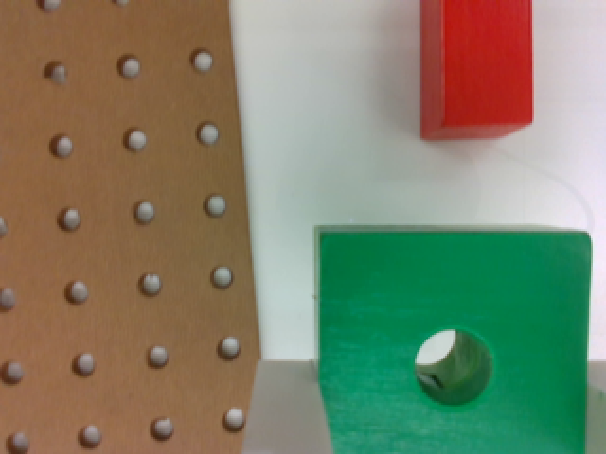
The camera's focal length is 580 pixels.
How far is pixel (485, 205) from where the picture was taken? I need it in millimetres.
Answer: 205 mm
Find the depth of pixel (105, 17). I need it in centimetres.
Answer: 19.8 cm
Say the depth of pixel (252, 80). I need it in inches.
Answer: 7.9 in
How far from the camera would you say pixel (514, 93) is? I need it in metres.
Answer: 0.176 m
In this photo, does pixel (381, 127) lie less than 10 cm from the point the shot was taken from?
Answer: no
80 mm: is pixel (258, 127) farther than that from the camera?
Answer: yes
